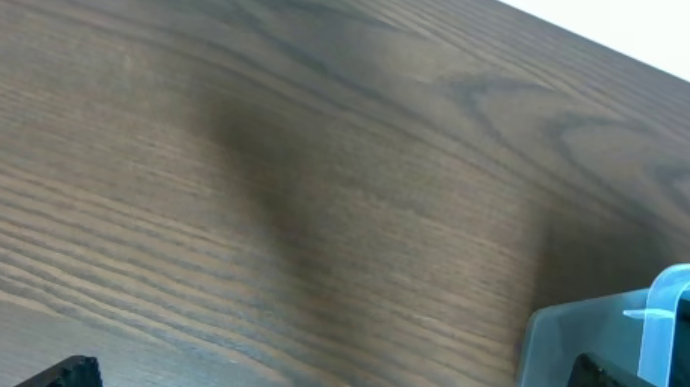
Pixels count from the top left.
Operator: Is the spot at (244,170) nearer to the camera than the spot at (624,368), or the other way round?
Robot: spot at (624,368)
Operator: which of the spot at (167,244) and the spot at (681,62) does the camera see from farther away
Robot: spot at (681,62)
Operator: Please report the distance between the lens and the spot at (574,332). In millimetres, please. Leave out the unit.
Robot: 315
